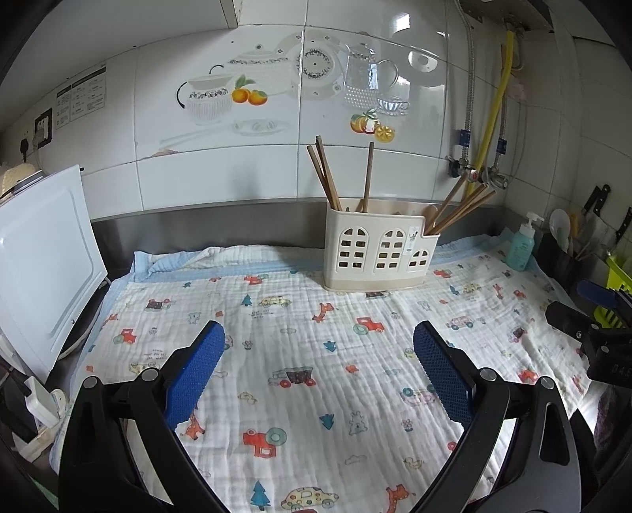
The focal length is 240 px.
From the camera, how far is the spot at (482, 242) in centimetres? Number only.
60.1
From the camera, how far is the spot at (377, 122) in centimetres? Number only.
43.0
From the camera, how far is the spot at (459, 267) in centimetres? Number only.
49.1
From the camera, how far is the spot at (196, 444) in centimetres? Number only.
16.6
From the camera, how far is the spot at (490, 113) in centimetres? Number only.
40.0
